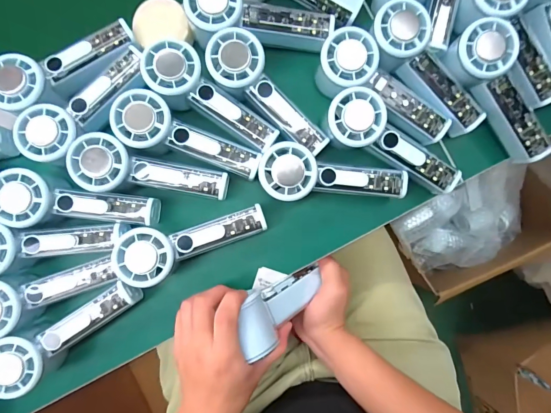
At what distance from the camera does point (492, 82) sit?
33.7cm

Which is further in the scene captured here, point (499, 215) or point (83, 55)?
point (499, 215)

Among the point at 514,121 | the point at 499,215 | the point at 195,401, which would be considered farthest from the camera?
the point at 499,215

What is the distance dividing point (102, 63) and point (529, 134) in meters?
0.458

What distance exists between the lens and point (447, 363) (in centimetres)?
44.4

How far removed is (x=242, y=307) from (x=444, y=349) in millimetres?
320

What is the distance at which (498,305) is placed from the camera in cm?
105.7

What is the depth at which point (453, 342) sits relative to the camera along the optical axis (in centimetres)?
108.2

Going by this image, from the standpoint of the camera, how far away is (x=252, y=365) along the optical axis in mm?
316

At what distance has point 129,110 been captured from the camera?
1.051ft

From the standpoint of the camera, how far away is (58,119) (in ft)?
1.054

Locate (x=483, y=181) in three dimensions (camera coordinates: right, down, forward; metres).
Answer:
(0.437, -0.052, 0.689)

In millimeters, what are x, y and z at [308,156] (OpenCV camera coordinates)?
(33, -49, 323)

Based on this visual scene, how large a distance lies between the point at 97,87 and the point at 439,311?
116.1 cm

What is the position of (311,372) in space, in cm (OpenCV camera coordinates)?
(4.4, 20.6, 40.7)

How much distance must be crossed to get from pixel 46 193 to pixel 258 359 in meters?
0.265

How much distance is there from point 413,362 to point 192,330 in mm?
305

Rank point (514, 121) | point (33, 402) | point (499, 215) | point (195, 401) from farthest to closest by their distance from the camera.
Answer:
point (499, 215) → point (33, 402) → point (514, 121) → point (195, 401)

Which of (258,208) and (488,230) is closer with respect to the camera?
(258,208)

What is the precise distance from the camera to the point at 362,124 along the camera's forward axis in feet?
1.054

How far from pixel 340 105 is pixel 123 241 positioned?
9.85 inches

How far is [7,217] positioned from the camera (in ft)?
1.059

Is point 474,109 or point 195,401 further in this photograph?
point 474,109
